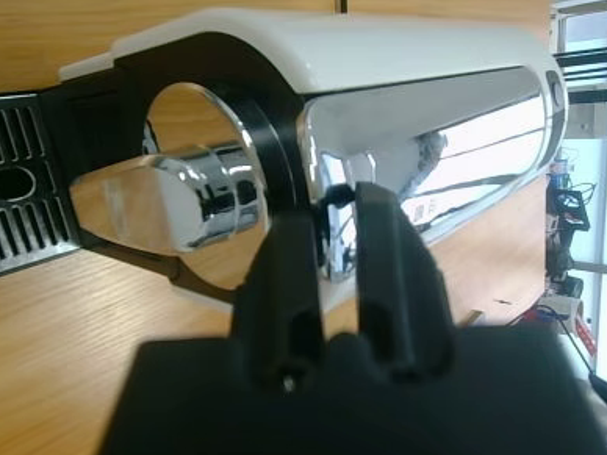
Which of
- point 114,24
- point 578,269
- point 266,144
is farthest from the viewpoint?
point 578,269

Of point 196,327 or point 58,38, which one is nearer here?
point 58,38

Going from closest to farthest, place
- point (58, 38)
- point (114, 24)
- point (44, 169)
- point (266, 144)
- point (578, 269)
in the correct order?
point (266, 144)
point (44, 169)
point (58, 38)
point (114, 24)
point (578, 269)

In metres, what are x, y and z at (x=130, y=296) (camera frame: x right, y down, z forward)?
(-0.114, 0.046, 0.314)

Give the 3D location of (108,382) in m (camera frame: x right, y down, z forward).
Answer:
(-0.127, 0.101, 0.311)

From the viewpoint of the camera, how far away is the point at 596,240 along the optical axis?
8.235 ft

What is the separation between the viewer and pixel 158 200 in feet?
0.428

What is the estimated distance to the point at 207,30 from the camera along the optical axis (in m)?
0.134

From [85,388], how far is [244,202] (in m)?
0.234

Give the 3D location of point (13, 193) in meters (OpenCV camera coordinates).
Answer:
(-0.143, -0.017, 0.237)

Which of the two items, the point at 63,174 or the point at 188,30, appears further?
the point at 63,174

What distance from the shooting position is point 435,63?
15.6 centimetres

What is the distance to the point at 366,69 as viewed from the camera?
13.3 cm

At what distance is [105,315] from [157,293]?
0.119 feet

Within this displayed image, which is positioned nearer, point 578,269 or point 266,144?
point 266,144

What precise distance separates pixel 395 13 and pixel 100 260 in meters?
0.385

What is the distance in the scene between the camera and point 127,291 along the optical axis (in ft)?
1.028

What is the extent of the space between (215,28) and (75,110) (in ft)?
0.378

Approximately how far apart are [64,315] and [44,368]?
1.26 inches

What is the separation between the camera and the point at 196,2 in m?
0.323

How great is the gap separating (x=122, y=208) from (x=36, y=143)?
13.6cm

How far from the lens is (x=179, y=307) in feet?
1.124

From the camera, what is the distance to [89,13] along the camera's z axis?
0.275m
